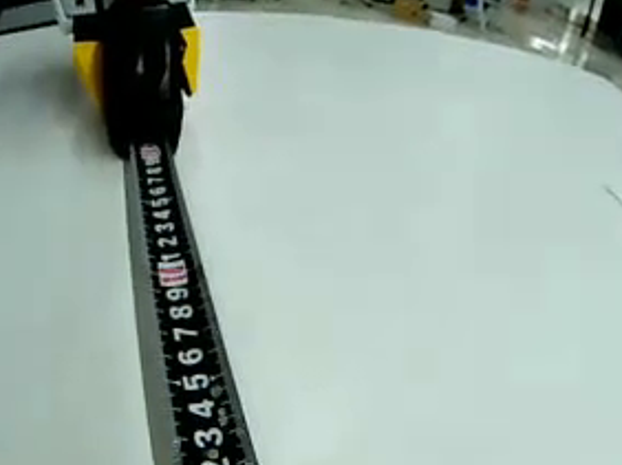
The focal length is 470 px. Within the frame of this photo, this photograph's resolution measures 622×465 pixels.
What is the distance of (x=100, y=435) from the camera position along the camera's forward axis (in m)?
0.133

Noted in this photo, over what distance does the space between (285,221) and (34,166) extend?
16.2cm

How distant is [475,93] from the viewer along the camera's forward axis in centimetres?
47.3

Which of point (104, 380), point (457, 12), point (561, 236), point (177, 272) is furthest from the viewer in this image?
point (457, 12)

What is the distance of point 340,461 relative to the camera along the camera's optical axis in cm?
14.3

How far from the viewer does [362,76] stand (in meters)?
0.449

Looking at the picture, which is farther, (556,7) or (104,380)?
(556,7)

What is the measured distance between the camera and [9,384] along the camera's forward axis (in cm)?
13.9

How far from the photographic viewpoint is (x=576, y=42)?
4.351 m

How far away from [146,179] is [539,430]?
225 mm

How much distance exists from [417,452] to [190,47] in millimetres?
278

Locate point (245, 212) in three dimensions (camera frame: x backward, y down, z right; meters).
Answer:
(-0.242, -0.010, -0.034)

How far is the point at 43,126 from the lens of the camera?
0.959ft

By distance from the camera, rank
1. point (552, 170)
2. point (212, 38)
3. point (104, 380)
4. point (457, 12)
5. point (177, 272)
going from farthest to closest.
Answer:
point (457, 12) > point (212, 38) > point (552, 170) > point (177, 272) > point (104, 380)

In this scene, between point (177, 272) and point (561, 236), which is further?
point (561, 236)

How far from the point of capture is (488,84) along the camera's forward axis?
51.2 cm

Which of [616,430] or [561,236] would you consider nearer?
[616,430]

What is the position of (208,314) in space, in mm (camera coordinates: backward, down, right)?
(-175, 31, -39)

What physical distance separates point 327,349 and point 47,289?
0.401 ft

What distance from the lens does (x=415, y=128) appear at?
0.362 m

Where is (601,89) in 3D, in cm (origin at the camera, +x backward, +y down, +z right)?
(-69.6, -26.2, 52.9)

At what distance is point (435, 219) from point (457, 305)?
0.067m

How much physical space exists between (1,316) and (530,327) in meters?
0.242
